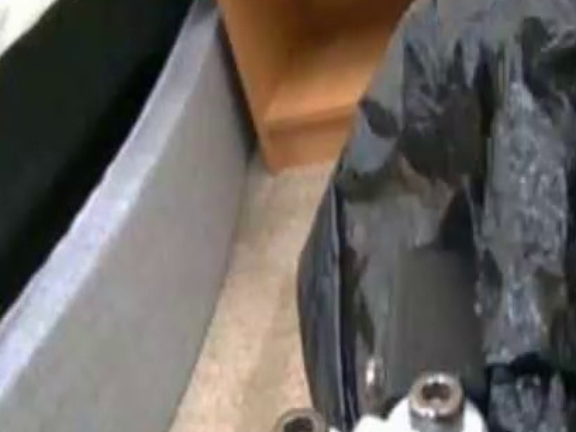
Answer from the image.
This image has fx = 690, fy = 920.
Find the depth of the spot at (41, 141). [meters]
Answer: The camera is 0.70 m from the spot at (41, 141).
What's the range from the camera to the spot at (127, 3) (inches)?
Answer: Maybe 34 in.
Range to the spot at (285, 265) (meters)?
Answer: The spot at (285, 265) sits about 0.89 m away.
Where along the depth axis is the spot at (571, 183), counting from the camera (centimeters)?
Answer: Depth: 10 cm.
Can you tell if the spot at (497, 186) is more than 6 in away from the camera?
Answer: No
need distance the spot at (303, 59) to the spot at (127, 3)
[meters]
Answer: 0.33 m or so.
